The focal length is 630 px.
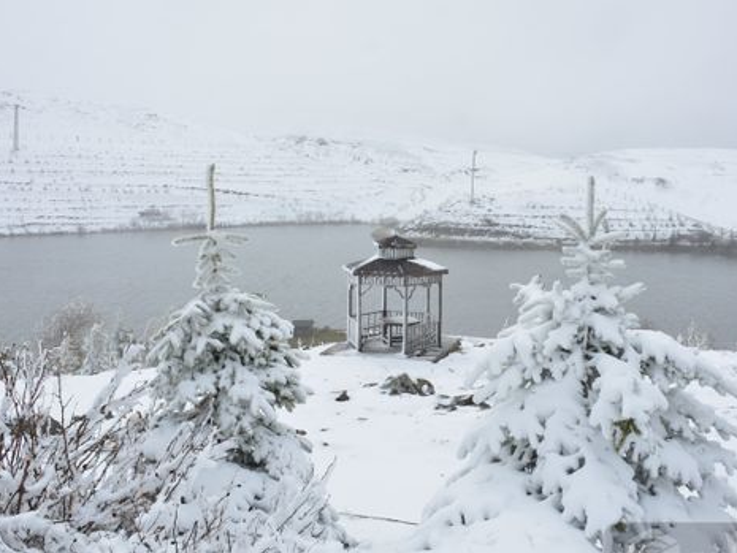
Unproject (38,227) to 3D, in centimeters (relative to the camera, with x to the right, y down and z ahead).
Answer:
(-4102, -616, 8328)

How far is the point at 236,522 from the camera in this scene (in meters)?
6.11

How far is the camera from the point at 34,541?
351 centimetres

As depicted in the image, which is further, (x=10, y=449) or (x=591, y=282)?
(x=591, y=282)

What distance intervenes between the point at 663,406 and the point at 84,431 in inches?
146

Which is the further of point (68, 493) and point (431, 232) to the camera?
point (431, 232)

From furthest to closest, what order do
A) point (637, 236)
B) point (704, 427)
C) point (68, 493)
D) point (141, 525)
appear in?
point (637, 236)
point (704, 427)
point (141, 525)
point (68, 493)

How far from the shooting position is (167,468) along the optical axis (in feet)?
12.0

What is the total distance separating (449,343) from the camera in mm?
22482

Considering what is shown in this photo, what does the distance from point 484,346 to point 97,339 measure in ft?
67.2

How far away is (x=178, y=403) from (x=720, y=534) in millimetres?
5196

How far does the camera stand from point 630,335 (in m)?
5.06

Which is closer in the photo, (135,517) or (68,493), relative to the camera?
(68,493)

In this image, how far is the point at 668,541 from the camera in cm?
447

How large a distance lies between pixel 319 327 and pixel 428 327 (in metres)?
10.9

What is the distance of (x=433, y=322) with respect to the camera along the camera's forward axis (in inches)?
920

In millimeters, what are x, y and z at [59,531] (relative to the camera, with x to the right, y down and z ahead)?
(-1498, 1245, 3251)

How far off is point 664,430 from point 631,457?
15.8 inches

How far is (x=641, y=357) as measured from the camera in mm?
4902

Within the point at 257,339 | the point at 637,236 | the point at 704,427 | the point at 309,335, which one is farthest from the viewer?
the point at 637,236

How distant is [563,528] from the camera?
4.52 metres

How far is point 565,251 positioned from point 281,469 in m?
3.77

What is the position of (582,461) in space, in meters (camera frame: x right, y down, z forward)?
(1.65, 1.43, 4.79)
